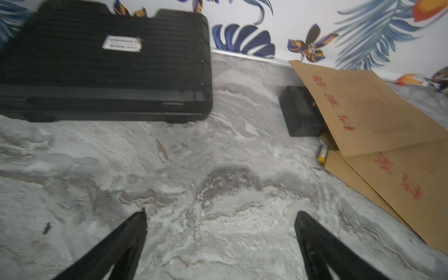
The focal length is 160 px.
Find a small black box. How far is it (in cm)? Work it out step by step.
Location: (304, 120)
Endpoints: (293, 86), (310, 136)
Size in the image = √((310 - 293)² + (136 - 86)²) = 53 px
Physical size ≈ 11.1 cm
Distance from the camera = focal length × physical size / size in the image = 160 × 11.1 / 53 = 33.5 cm
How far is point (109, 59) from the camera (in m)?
0.274
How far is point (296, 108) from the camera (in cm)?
33.6
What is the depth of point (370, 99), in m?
0.418
